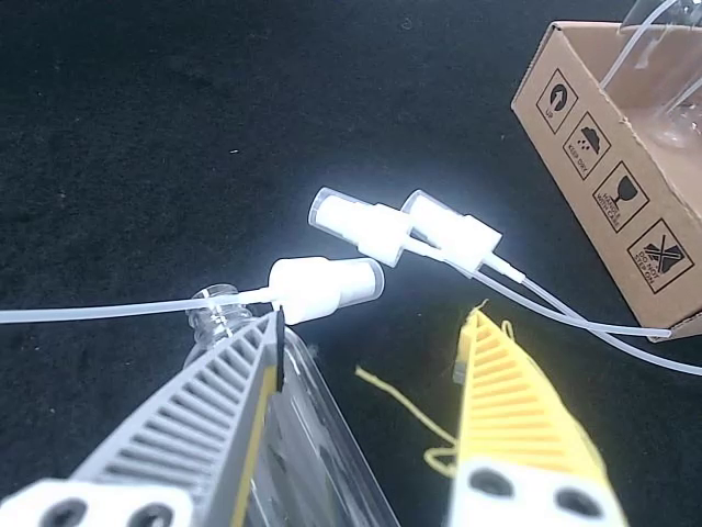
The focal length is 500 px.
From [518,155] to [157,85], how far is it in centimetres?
19.6

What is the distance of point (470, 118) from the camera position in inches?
11.26

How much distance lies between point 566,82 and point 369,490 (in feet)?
0.66

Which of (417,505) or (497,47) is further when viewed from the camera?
(497,47)

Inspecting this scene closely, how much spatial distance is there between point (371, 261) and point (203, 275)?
68 mm

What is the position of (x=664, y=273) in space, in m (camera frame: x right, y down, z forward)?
(0.130, 0.007, 0.200)

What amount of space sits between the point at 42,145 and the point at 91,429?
13.3cm

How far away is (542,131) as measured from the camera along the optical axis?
26.0cm

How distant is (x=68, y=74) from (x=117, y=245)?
119mm

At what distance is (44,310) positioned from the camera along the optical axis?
0.597ft

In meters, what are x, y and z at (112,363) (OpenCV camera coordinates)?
(-0.082, 0.039, 0.180)

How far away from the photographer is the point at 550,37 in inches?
9.32

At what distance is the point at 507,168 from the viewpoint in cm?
26.5

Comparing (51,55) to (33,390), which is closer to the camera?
(33,390)

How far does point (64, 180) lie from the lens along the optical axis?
216 mm

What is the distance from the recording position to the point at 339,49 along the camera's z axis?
1.005ft

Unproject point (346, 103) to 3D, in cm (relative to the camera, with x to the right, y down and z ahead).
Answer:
(0.3, -8.5, 27.9)

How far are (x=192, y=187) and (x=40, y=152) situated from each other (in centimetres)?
7.0

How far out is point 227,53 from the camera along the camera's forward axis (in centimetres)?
28.7

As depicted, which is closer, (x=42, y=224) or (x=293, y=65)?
(x=42, y=224)

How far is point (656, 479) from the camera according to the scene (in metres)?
0.18
